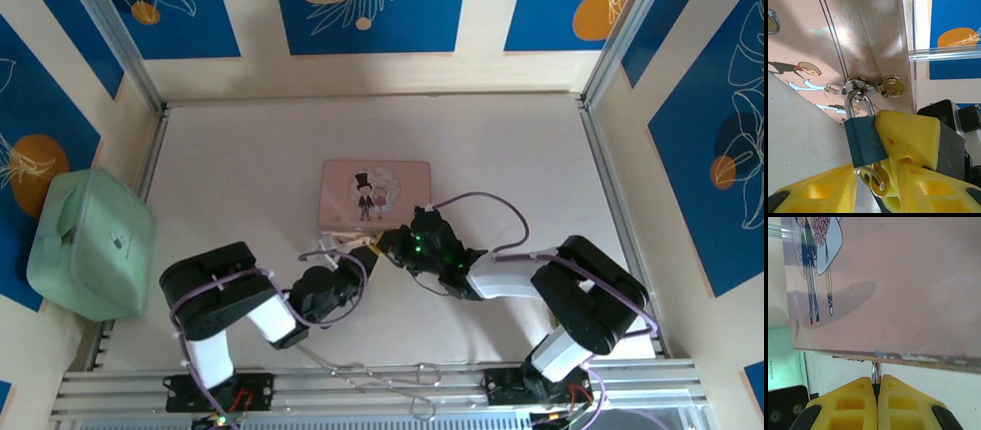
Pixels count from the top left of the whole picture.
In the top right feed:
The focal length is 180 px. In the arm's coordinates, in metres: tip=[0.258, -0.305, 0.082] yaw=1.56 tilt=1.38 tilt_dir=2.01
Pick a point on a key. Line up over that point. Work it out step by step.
Key: pixel (871, 180)
Going straight down, the gripper lands at: (877, 171)
Gap right in the image ≈ 0.004 m
Gap up in the image ≈ -0.007 m
Image right, in the arm's axes = (cos(yaw), sin(yaw)) = (cos(1.56), sin(1.56)) = (0.011, 1.000)
Image up, in the arm's axes = (-sin(yaw), cos(yaw)) = (-1.000, 0.011)
Move = gap right × image right + gap up × image up = 0.004 × (0.011, 1.000) + (-0.007) × (-1.000, 0.011) = (0.007, 0.004) m
Goal = tip + move = (0.258, -0.305) + (0.007, 0.004) = (0.265, -0.301) m
Length of the move = √(0.007² + 0.004²) = 0.008 m
Lined up before moving (within 0.02 m)? 0.008 < 0.02, so yes
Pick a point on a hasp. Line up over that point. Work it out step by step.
Hasp: pixel (857, 85)
Going straight down, the gripper lands at: (877, 171)
Gap right in the image ≈ 0.004 m
Gap up in the image ≈ 0.046 m
Image right, in the arm's axes = (cos(yaw), sin(yaw)) = (cos(1.56), sin(1.56)) = (0.011, 1.000)
Image up, in the arm's axes = (-sin(yaw), cos(yaw)) = (-1.000, 0.011)
Move = gap right × image right + gap up × image up = 0.004 × (0.011, 1.000) + 0.046 × (-1.000, 0.011) = (-0.046, 0.005) m
Goal = tip + move = (0.258, -0.305) + (-0.046, 0.005) = (0.212, -0.300) m
Length of the move = √((-0.046)² + 0.005²) = 0.046 m
Lined up before moving (within 0.02 m)? 0.046 ≥ 0.02, so no
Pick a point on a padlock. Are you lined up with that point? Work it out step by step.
Padlock: pixel (865, 143)
Going straight down, the gripper lands at: (877, 171)
Gap right in the image ≈ -0.008 m
Gap up in the image ≈ 0.017 m
Image right, in the arm's axes = (cos(yaw), sin(yaw)) = (cos(1.56), sin(1.56)) = (0.011, 1.000)
Image up, in the arm's axes = (-sin(yaw), cos(yaw)) = (-1.000, 0.011)
Move = gap right × image right + gap up × image up = -0.008 × (0.011, 1.000) + 0.017 × (-1.000, 0.011) = (-0.017, -0.008) m
Goal = tip + move = (0.258, -0.305) + (-0.017, -0.008) = (0.241, -0.313) m
Length of the move = √((-0.017)² + (-0.008)²) = 0.019 m
Lined up (within 0.02 m)? 0.019 < 0.02, so yes
